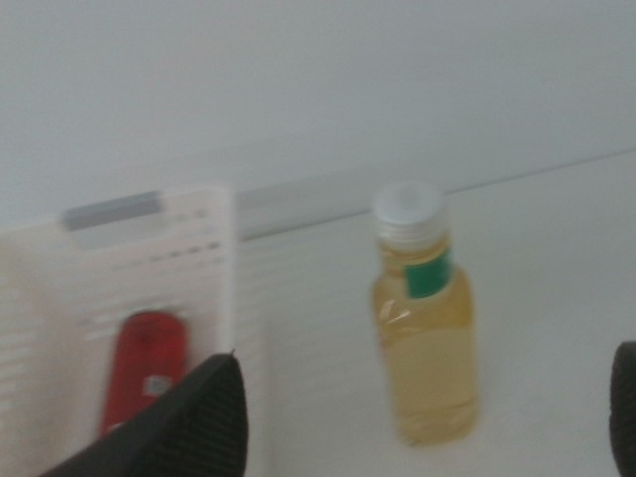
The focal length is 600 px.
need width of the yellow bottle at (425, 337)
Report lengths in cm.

5.8 centimetres, roughly.

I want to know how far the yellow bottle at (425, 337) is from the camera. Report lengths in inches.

I'd say 13.4 inches.

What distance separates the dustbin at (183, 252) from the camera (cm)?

48.1 centimetres.

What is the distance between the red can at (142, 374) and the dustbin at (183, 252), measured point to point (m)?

0.097 metres or so.

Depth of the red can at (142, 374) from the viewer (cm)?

Roughly 44.9 centimetres.

